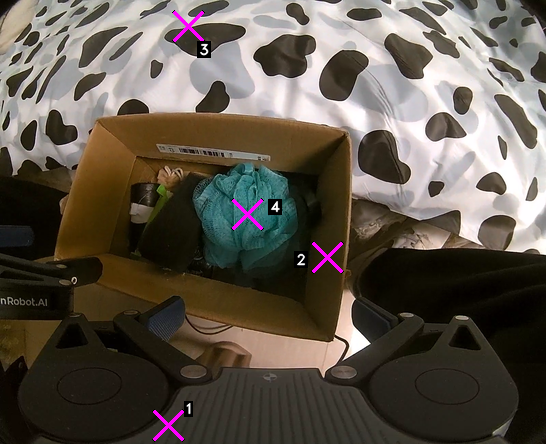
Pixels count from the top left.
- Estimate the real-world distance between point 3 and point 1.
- Roughly 39.0 cm.
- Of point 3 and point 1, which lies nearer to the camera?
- Looks like point 1.
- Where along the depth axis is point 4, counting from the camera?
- Somewhere near 22.9 cm.
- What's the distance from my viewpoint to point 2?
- 20.4 cm from the camera.
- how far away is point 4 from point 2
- Roughly 7.9 cm.
